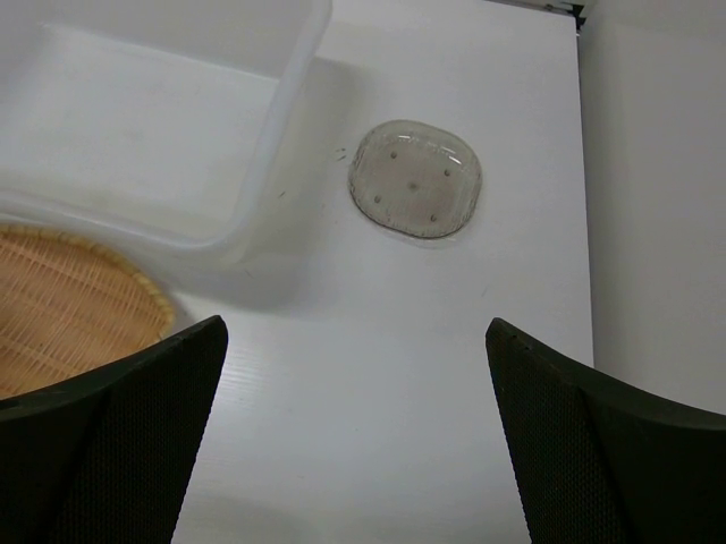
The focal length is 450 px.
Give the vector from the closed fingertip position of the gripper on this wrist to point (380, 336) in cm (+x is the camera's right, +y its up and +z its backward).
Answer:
(1.3, -4.8, -29.6)

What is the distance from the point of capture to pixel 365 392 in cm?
42.6

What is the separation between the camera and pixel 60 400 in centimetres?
7.8

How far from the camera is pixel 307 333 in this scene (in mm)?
439

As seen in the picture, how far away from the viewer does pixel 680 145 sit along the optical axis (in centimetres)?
51.7

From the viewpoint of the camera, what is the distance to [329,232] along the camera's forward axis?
476mm

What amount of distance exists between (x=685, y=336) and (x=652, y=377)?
59 millimetres

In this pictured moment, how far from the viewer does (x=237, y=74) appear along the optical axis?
0.530 meters

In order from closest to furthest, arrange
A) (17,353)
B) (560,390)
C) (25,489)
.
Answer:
(25,489) → (560,390) → (17,353)

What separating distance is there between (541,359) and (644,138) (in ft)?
1.754

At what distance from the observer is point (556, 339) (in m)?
0.461

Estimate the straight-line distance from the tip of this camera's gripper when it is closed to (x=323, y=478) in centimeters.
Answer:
30.5

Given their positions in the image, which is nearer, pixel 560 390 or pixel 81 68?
pixel 560 390

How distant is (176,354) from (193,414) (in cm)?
2.1

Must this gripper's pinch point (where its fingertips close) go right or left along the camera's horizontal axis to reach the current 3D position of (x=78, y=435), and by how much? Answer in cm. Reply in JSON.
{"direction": "left", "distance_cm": 4.4}

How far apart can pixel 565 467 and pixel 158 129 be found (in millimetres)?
532

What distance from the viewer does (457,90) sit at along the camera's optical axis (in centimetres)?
55.6

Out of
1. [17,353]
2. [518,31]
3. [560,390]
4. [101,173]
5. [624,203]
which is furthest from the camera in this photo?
[518,31]

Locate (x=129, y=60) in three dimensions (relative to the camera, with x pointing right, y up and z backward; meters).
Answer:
(-0.288, 0.247, -0.521)

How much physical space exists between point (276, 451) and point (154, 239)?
0.214m

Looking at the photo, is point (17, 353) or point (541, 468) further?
point (17, 353)

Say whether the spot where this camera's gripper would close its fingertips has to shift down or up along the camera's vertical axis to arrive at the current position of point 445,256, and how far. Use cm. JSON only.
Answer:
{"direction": "up", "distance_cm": 3.2}

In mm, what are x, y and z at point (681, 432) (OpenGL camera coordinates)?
(39, -21, -55)

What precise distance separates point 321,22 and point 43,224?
32.9 centimetres

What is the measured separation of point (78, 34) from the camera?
52.6 centimetres

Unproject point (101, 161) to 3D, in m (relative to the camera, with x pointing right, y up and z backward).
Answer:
(-0.293, 0.116, -0.475)
